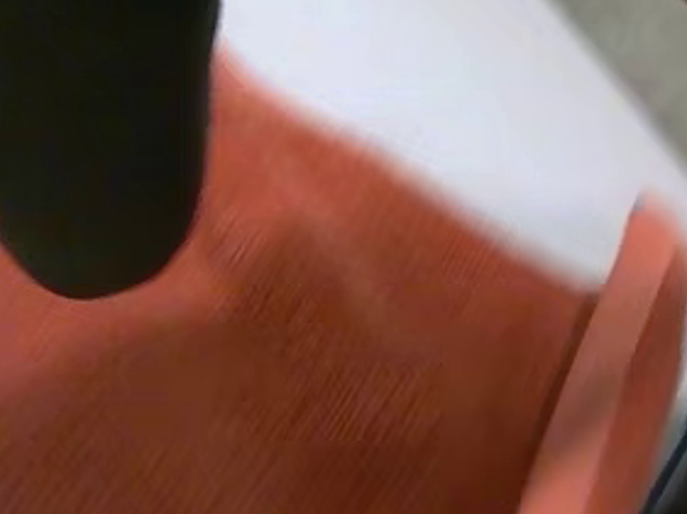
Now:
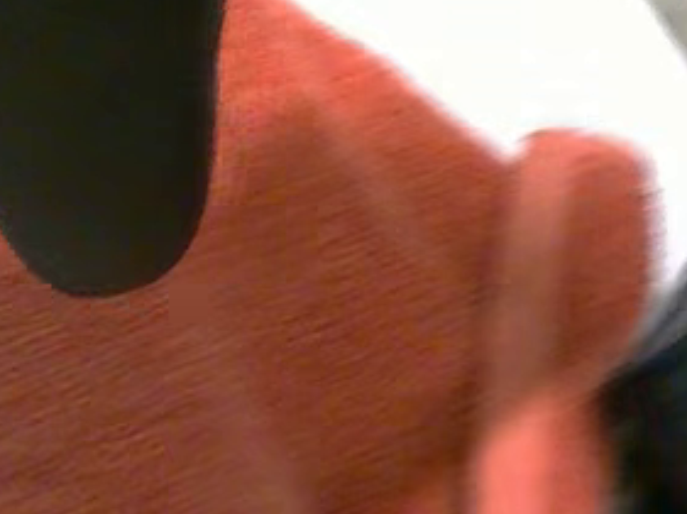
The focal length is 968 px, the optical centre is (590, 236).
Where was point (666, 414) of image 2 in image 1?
out of view
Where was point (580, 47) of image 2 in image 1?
[575, 157]
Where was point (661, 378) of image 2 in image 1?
out of view
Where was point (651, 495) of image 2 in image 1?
out of view
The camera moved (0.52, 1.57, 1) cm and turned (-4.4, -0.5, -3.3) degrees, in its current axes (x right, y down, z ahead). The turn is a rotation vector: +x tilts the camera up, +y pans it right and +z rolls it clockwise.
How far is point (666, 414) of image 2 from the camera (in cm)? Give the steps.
Match in image 1: out of view, so can't triangulate
Depth ≈ 19.6 cm
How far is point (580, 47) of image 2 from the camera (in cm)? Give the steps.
Match in image 1: (575, 157)
Lens distortion: small
With the camera's turn undone = (575, 157) rotated by (4.4, 0.5, 3.3) degrees = (590, 81)
Disparity in y = 81 − 47 = 34 px
Pixels from centre = 81 − 236 = -155 px
Depth = (focal length × move down − pixels from centre × move ahead) ÷ disparity = (968 × 1.57 − (-155) × 1) ÷ 34 = (1519.76 − (-155)) ÷ 34 = 1674.76 ÷ 34 = 49.3 cm
